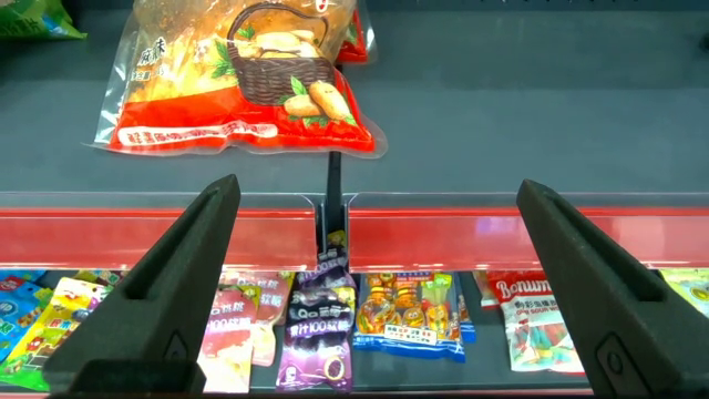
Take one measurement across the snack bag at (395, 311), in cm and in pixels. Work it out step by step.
True size: about 15.5 cm
Endpoints: (359, 307), (458, 318)
Size in pixels = sqrt((458 - 359)^2 + (318 - 307)^2) = 100 px
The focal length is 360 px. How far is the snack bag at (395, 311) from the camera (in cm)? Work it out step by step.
Depth = focal length * true size / size in pixels = 360 * 15.5 / 100 = 55.8 cm
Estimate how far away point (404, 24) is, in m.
0.39
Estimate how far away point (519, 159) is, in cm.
24.1
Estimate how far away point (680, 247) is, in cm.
21.7
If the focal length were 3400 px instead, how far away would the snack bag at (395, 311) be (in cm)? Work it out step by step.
Depth = focal length * true size / size in pixels = 3400 * 15.5 / 100 = 527.0 cm
